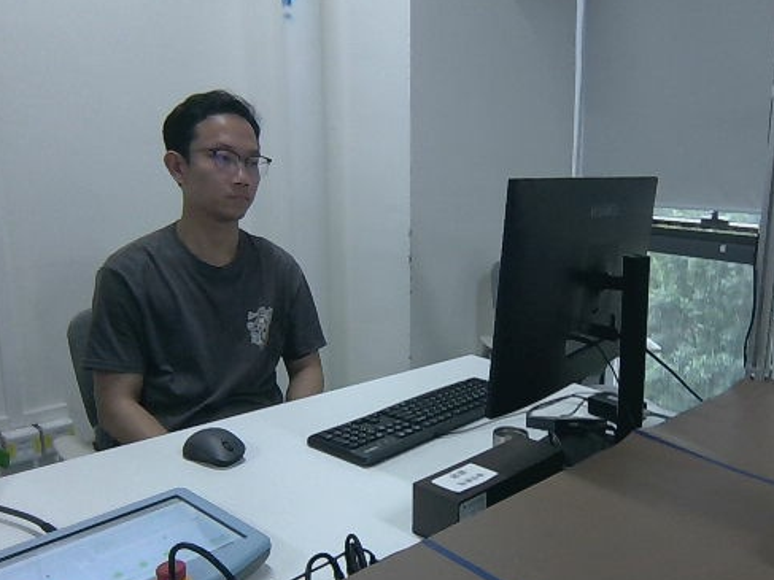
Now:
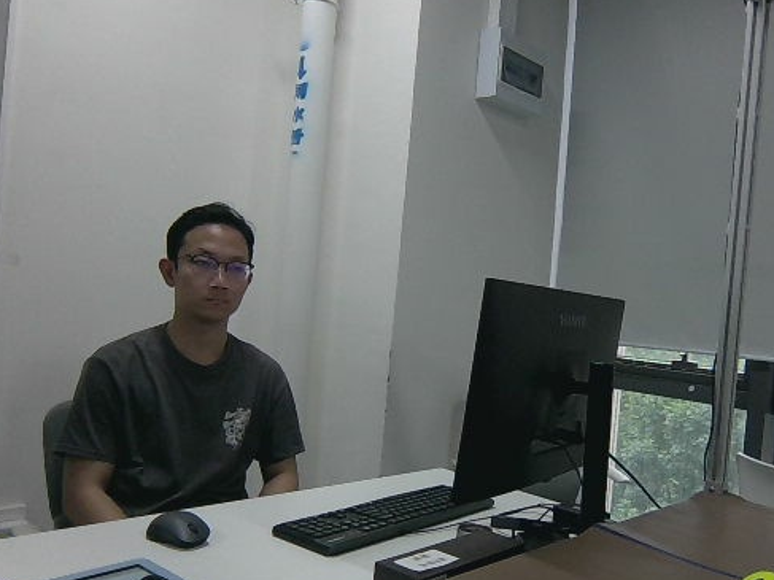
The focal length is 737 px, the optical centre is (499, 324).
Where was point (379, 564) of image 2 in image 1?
[417, 486]
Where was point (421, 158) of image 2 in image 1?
[427, 14]
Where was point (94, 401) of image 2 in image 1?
[113, 313]
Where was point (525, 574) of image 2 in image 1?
[567, 497]
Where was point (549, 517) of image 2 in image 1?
[584, 408]
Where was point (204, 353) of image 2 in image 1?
[218, 253]
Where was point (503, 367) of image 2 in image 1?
[532, 275]
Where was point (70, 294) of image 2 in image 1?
[74, 191]
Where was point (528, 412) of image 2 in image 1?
[561, 315]
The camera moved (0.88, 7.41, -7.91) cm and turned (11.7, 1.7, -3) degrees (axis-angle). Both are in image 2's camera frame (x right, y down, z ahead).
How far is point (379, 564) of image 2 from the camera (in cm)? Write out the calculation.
In image 1: (417, 486)
Lens distortion: small
With the camera's turn undone = (417, 486) rotated by (-11.7, -1.7, 3) degrees = (375, 649)
Disparity in y = 649 - 564 = 85 px
Pixels from centre = 649 - 324 = 325 px
Depth = (focal length · move down - pixels from centre · move ahead) / disparity = (737 · 7.41 - 325 · (-7.91)) / 85 = (5461.17 - (-2570.75)) / 85 = 8031.92 / 85 = 94.5 cm
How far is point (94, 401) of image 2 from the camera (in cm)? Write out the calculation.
In image 1: (113, 313)
Lens distortion: small
With the camera's turn undone = (113, 313) rotated by (-11.7, -1.7, 3) degrees = (76, 445)
Disparity in y = 445 - 401 = 44 px
Pixels from centre = 445 - 324 = 121 px
Depth = (focal length · move down - pixels from centre · move ahead) / disparity = (737 · 7.41 - 121 · (-7.91)) / 44 = (5461.17 - (-957.11)) / 44 = 6418.28 / 44 = 145.9 cm
